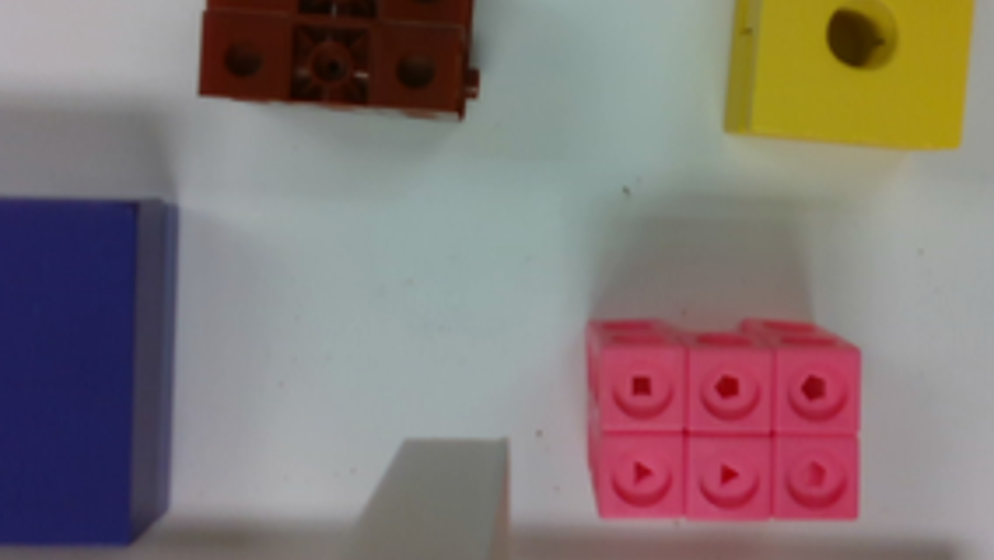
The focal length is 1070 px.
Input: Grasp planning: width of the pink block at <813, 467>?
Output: 0.019 metres
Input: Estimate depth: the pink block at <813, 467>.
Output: 0.248 metres
